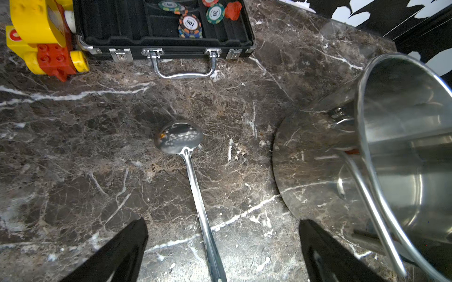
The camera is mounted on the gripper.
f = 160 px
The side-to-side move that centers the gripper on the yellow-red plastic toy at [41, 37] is 21.4 cm to the left.
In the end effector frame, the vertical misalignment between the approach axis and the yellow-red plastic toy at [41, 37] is 10.3 cm up.
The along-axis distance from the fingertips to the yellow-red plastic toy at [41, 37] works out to 15.6 cm.
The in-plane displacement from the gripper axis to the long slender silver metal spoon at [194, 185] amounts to 4.3 cm to the left and 8.8 cm down.
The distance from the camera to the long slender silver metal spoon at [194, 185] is 24.8 cm.
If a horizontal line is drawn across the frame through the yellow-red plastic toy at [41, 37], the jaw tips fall below it.
